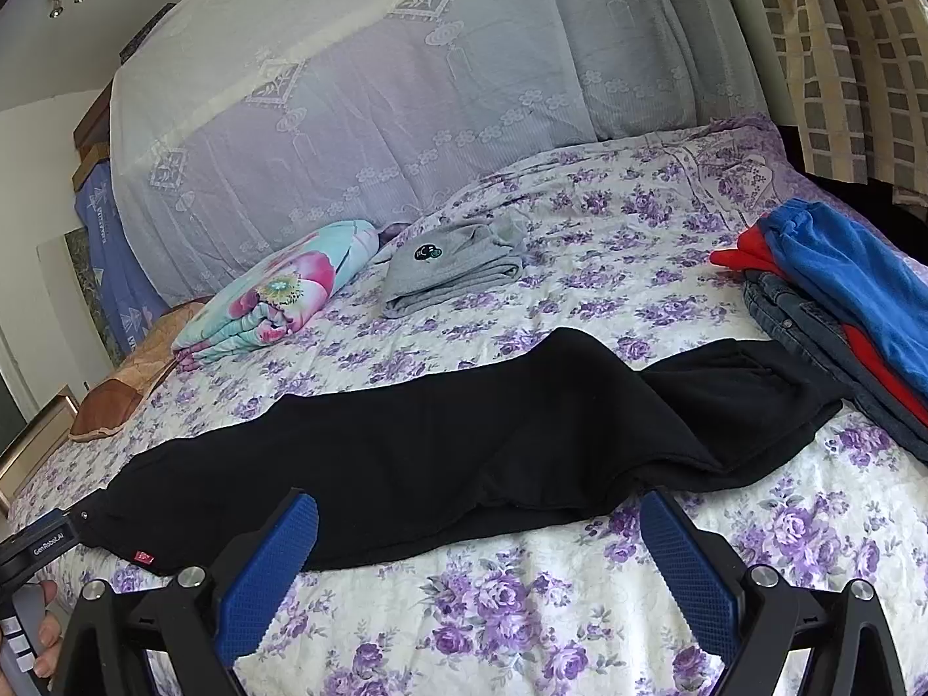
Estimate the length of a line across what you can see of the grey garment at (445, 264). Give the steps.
True size ~ 23.6 cm
Edges: (384, 283), (523, 240)
Size in pixels = sqrt((523 - 384)**2 + (283 - 240)**2) = 145 px
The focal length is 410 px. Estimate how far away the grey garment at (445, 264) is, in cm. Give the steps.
Depth = focal length * true size / size in pixels = 410 * 23.6 / 145 = 66.7 cm
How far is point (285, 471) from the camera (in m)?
0.330
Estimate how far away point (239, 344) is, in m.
0.712
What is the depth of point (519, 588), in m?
0.195
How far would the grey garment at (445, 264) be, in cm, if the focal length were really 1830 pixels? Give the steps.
Depth = focal length * true size / size in pixels = 1830 * 23.6 / 145 = 297.8 cm
